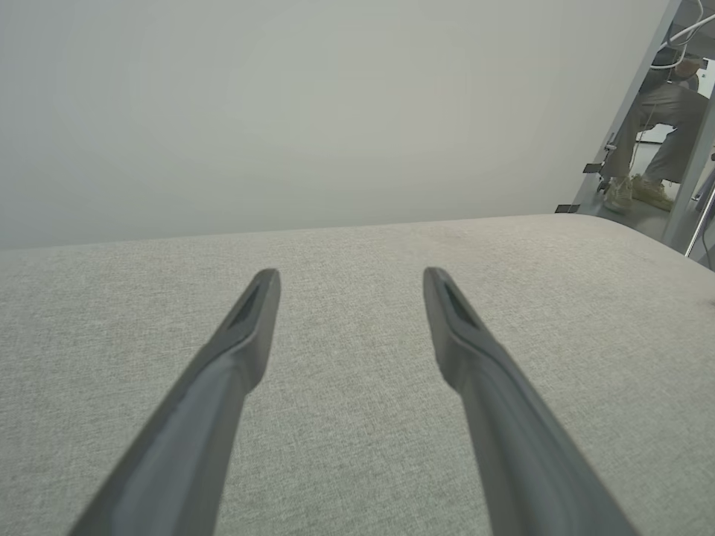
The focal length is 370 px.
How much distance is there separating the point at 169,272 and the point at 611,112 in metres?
0.816

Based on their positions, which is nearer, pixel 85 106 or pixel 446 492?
pixel 446 492

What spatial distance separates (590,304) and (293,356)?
0.283 meters

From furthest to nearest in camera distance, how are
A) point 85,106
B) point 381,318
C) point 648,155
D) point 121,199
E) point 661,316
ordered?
point 648,155, point 121,199, point 85,106, point 661,316, point 381,318

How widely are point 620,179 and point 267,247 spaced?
1.967m

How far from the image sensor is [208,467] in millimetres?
61

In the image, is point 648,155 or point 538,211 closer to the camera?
point 538,211

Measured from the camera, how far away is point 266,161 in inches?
21.46

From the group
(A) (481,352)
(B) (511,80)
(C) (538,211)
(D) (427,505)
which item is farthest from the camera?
(C) (538,211)

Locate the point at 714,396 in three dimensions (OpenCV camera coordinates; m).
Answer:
(0.267, 0.096, 0.273)

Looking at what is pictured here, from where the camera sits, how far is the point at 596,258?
0.439 metres

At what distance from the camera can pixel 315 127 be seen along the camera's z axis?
53.8 cm

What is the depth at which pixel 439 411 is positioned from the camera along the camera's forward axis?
22.0cm

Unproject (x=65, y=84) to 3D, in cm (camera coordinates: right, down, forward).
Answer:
(-36.0, -22.7, 40.9)

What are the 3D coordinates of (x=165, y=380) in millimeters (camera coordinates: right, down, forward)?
(-112, 66, 206)

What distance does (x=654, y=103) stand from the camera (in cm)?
154.1

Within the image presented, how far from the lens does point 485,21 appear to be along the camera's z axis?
1.704ft

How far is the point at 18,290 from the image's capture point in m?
0.249

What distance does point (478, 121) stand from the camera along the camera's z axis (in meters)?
0.615

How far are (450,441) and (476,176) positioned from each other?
22.52 inches

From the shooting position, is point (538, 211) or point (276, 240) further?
point (538, 211)

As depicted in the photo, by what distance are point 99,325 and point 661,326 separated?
45.9 centimetres

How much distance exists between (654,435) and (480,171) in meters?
0.532
